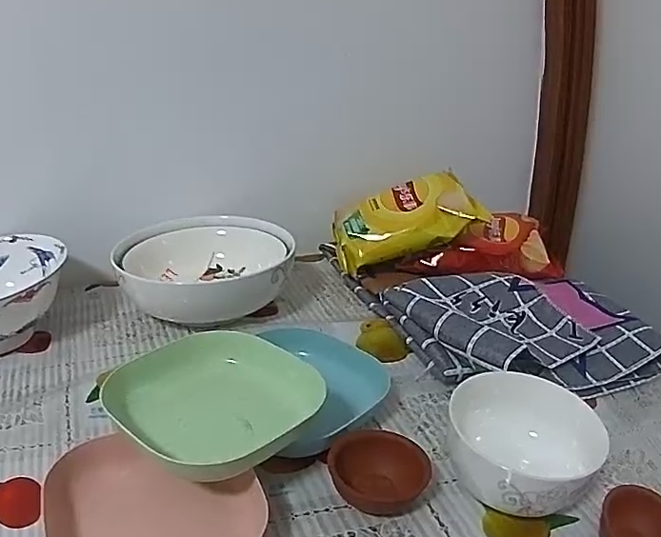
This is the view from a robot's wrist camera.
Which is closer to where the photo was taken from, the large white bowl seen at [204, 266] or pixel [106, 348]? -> Pixel [106, 348]
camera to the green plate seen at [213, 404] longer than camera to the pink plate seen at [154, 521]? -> Yes
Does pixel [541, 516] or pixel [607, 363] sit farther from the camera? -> Pixel [607, 363]
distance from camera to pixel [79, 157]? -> 24.9 inches
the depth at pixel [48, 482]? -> 13.3 inches
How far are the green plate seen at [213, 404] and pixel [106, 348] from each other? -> 7.2 inches
